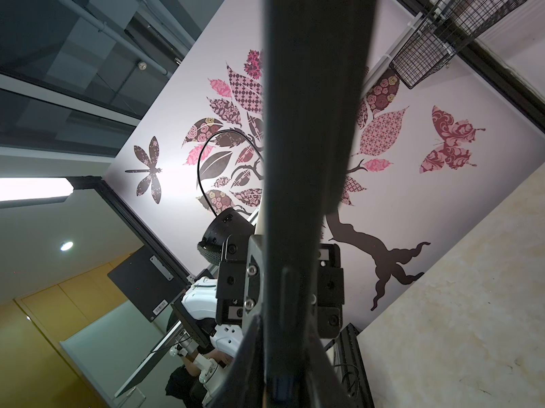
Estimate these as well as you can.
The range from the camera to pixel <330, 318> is 6.7 inches.
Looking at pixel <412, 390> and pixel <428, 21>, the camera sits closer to pixel <412, 390>.
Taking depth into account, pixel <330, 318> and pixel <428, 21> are 30.1 inches apart.
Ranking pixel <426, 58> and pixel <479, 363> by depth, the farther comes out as pixel <426, 58>.
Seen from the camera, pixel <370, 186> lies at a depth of 26.5 inches.
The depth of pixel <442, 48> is 22.8 inches.
